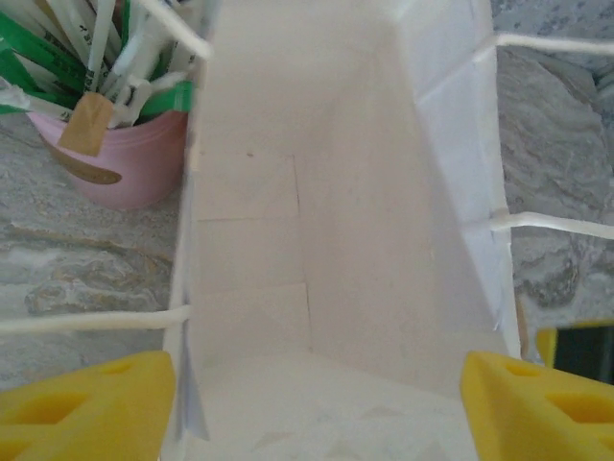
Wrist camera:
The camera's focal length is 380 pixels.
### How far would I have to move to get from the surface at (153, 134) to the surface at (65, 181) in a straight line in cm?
16.2 cm

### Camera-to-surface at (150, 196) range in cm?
33.7 cm

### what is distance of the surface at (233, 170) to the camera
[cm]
38.5 cm

